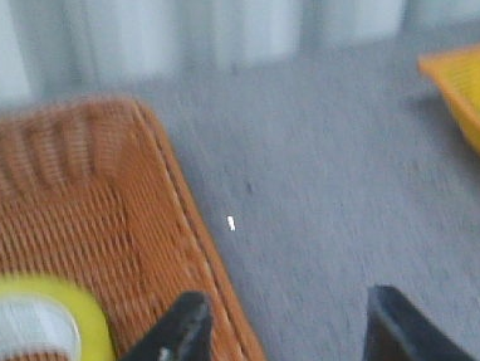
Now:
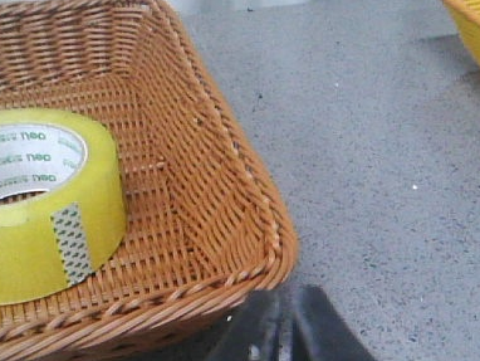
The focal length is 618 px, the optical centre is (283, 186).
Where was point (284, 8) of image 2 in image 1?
[269, 63]
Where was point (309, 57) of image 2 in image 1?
[297, 131]
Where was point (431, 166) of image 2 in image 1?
[424, 276]
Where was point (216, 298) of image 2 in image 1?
out of view
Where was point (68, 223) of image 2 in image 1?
out of view
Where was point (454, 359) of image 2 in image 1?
out of view
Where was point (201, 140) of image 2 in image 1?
hidden
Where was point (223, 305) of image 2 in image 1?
out of view
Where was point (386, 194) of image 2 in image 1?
hidden
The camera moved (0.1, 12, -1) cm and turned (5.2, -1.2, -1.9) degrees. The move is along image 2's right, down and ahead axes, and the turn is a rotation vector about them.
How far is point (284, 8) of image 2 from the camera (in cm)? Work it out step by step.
In image 1: (269, 63)
Lens distortion: small
Without the rotation = (269, 63) rotated by (-5.2, 1.2, 1.9) degrees = (285, 120)
Parallax in y = 120 - 8 = 112 px
Pixels from centre = 120 - 186 = -66 px
Depth = (focal length * move down - pixels from centre * move ahead) / parallax = (618 * 12 - (-66) * (-1)) / 112 = (7416 - 66) / 112 = 7350 / 112 = 65.6 cm
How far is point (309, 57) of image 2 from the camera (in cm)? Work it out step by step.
In image 1: (297, 131)
Lens distortion: small
Without the rotation = (297, 131) rotated by (-5.2, 1.2, 1.9) degrees = (311, 188)
Parallax in y = 188 - 57 = 131 px
Pixels from centre = 188 - 186 = 2 px
Depth = (focal length * move down - pixels from centre * move ahead) / parallax = (618 * 12 - 2 * (-1)) / 131 = (7416 - (-2)) / 131 = 7418 / 131 = 56.6 cm
